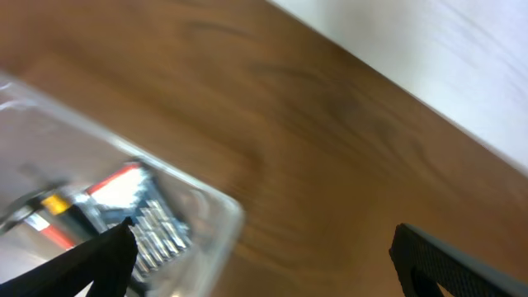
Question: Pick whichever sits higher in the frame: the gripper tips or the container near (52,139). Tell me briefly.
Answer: In the frame, the container near (52,139) appears higher than the gripper tips.

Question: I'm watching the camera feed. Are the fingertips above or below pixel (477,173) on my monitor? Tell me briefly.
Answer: In the image, the fingertips are below pixel (477,173).

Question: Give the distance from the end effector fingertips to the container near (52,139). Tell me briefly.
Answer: Distance from the fingertips to the container: 34.0 centimetres.

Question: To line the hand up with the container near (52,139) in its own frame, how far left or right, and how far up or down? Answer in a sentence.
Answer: It's 25.3 centimetres left and 5.3 centimetres down.

